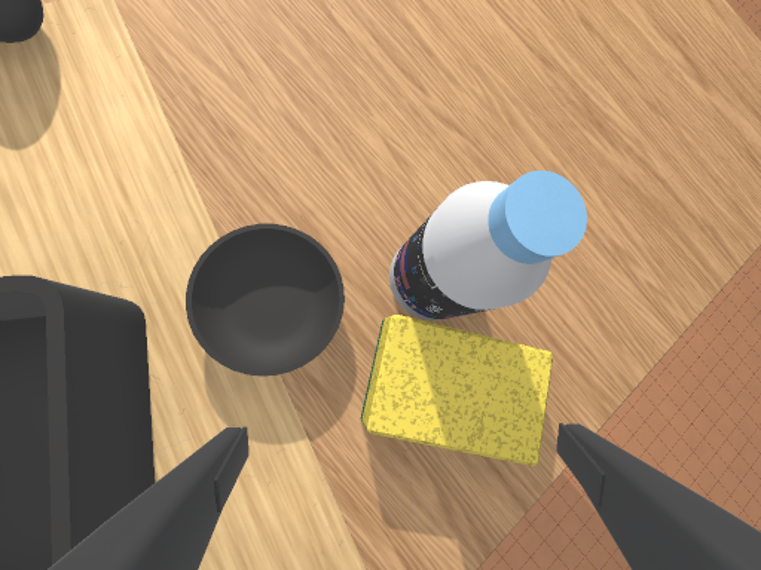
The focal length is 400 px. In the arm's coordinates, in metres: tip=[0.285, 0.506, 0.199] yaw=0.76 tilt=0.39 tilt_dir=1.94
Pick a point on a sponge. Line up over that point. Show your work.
Sponge: at (458, 391)
Going straight down, the gripper lands at: (361, 397)
Gap right in the picture ~ 0.050 m
Gap up in the picture ~ 0.006 m
Picture right, in the arm's axes = (cos(yaw), sin(yaw)) = (cos(0.76), sin(0.76)) = (0.725, 0.689)
Picture up, in the arm's axes = (-sin(yaw), cos(yaw)) = (-0.689, 0.725)
Move = gap right * picture right + gap up * picture up = 0.050 * (0.725, 0.689) + 0.006 * (-0.689, 0.725) = (0.032, 0.039) m
Target = tip + move = (0.285, 0.506) + (0.032, 0.039) = (0.317, 0.545) m
Length of the move = sqrt(0.032**2 + 0.039**2) = 0.050 m
Already lined up (within 0.02 m)? 0.050 >= 0.02, so no
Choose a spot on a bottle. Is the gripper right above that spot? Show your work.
Bottle: at (488, 247)
Going straight down, the gripper lands at: (361, 397)
Gap right in the picture ~ 0.032 m
Gap up in the picture ~ 0.067 m
Picture right, in the arm's axes = (cos(yaw), sin(yaw)) = (cos(0.76), sin(0.76)) = (0.725, 0.689)
Picture up, in the arm's axes = (-sin(yaw), cos(yaw)) = (-0.689, 0.725)
Move = gap right * picture right + gap up * picture up = 0.032 * (0.725, 0.689) + 0.067 * (-0.689, 0.725) = (-0.023, 0.071) m
Target = tip + move = (0.285, 0.506) + (-0.023, 0.071) = (0.262, 0.577) m
Length of the move = sqrt((-0.023)**2 + 0.071**2) = 0.075 m
Lined up (within 0.02 m)? 0.075 >= 0.02, so no
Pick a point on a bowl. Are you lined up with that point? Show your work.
Bowl: at (265, 300)
Going straight down, the gripper lands at: (361, 397)
Gap right in the picture ~ -0.058 m
Gap up in the picture ~ 0.058 m
Picture right, in the arm's axes = (cos(yaw), sin(yaw)) = (cos(0.76), sin(0.76)) = (0.725, 0.689)
Picture up, in the arm's axes = (-sin(yaw), cos(yaw)) = (-0.689, 0.725)
Move = gap right * picture right + gap up * picture up = -0.058 * (0.725, 0.689) + 0.058 * (-0.689, 0.725) = (-0.082, 0.002) m
Target = tip + move = (0.285, 0.506) + (-0.082, 0.002) = (0.203, 0.508) m
Length of the move = sqrt((-0.082)**2 + 0.002**2) = 0.082 m
Lined up (within 0.02 m)? 0.082 >= 0.02, so no
